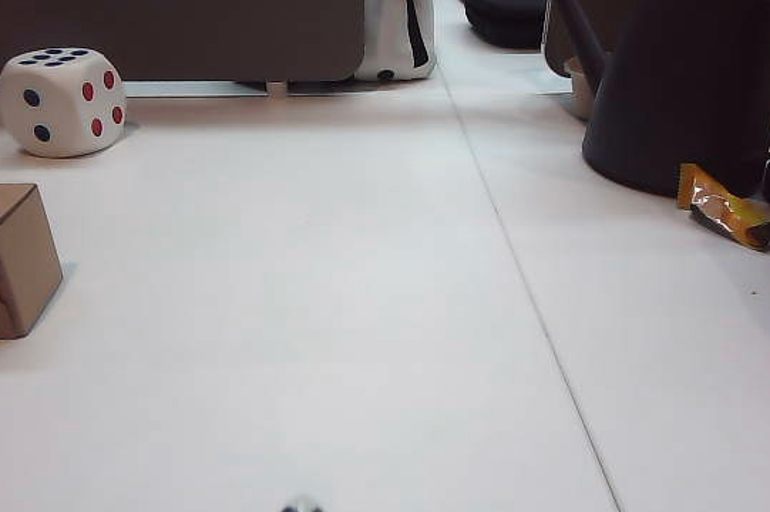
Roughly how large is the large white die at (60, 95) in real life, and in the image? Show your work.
Real size: about 9.9 cm
Endpoints: (55, 49), (68, 155)
Size in the image = sqrt((68 - 55)^2 + (155 - 49)^2) = 107 px
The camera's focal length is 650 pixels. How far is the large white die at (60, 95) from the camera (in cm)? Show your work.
Depth = focal length * real size / size in the image = 650 * 9.9 / 107 = 60.1 cm
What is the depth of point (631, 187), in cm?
52.9
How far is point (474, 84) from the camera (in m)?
0.788
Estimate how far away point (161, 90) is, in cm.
77.1
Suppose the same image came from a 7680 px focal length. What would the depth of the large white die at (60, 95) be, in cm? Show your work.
Depth = focal length * real size / size in the image = 7680 * 9.9 / 107 = 710.6 cm
